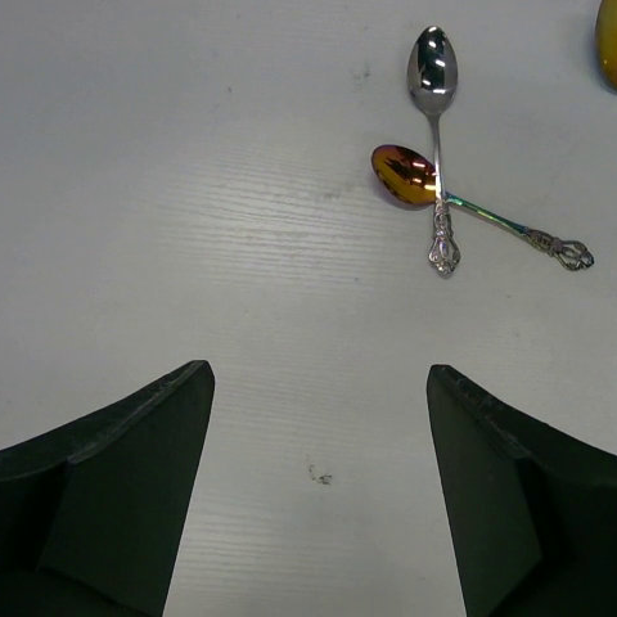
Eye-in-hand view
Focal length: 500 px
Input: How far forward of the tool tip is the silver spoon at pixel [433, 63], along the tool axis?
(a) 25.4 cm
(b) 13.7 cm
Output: (a) 25.4 cm
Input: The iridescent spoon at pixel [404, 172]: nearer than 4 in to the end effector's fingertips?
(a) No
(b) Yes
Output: (a) No
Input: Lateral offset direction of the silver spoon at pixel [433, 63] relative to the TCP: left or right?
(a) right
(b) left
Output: (a) right
